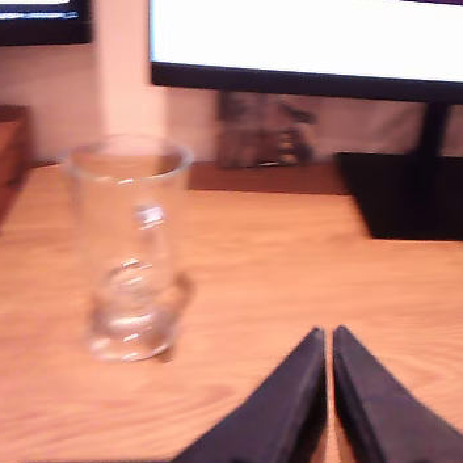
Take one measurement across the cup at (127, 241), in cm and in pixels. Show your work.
Physical span ≈ 12.6 cm
Edges: (127, 135), (127, 360)
Span in the image = 360 - 135 = 225 px
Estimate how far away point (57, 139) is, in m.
0.571
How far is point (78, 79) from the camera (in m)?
0.550
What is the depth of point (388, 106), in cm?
64.5
